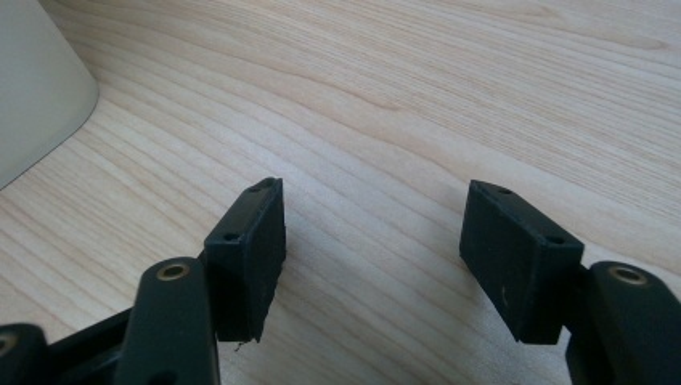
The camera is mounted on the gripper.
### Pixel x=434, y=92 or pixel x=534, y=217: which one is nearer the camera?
pixel x=534, y=217

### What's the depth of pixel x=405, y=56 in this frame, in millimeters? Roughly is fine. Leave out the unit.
152

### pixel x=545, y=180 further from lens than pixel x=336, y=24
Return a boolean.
false

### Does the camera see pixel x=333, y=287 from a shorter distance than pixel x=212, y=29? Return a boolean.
true

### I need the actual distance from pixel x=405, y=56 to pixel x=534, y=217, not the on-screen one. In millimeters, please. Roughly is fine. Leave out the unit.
103

